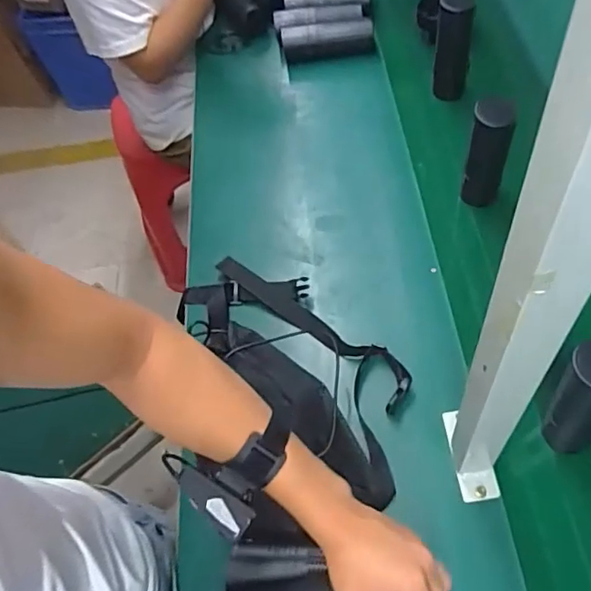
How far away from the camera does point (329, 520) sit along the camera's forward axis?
1.432 ft

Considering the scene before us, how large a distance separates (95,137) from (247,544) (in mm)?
2074

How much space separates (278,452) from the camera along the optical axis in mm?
440

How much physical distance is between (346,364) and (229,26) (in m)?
0.744

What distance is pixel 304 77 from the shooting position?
98.4 cm

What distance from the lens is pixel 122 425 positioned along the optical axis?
0.779m

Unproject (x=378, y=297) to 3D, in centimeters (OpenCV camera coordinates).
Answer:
(11.3, 0.2, 71.2)

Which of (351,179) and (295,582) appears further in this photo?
(351,179)

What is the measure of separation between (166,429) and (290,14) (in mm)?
834

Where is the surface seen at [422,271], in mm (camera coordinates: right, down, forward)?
(174, -32, 721)

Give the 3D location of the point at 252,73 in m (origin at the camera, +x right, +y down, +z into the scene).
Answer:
(-0.075, -0.416, 1.028)

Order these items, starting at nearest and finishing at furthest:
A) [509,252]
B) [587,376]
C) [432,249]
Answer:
[509,252] < [587,376] < [432,249]

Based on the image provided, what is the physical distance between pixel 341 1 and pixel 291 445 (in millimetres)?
909

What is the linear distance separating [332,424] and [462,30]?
61.3cm

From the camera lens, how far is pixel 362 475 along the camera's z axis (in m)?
0.590

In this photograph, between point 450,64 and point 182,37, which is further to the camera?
point 182,37

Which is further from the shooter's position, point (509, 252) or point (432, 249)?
point (432, 249)

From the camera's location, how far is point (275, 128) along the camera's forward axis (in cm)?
95.8

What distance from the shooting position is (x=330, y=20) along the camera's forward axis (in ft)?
3.287

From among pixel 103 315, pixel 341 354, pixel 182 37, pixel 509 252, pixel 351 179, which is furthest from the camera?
pixel 182 37

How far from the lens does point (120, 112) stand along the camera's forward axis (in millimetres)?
1429

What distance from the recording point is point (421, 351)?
0.654 metres

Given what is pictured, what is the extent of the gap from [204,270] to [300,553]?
0.389 m
